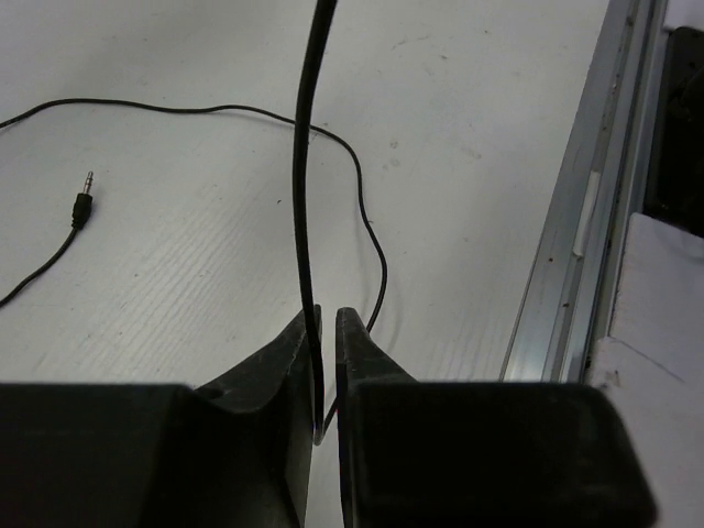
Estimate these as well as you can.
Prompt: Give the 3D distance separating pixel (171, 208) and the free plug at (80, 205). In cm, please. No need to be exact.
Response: 5 cm

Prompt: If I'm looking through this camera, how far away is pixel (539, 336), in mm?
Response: 230 mm

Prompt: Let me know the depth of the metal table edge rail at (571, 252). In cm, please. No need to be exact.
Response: 26 cm

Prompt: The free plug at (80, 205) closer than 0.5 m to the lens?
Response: Yes

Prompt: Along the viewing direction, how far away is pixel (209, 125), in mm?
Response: 285 mm

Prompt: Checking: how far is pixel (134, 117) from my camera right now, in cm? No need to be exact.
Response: 29 cm

